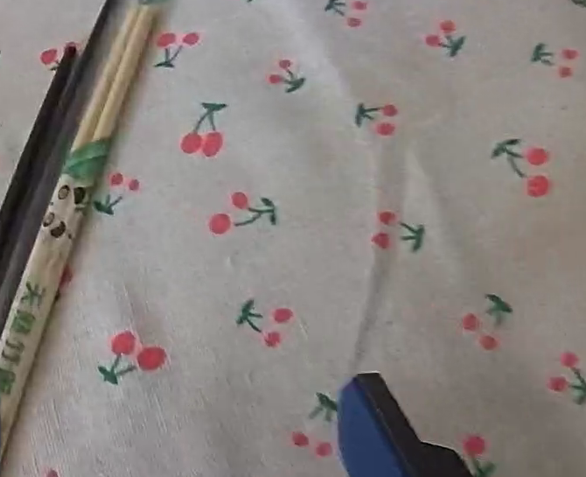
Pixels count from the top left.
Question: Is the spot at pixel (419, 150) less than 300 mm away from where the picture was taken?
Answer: yes

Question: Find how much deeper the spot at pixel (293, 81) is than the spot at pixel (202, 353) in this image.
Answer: 26 mm

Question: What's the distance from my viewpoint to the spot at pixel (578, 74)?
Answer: 161 mm

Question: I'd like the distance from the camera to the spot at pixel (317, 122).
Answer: 173 mm

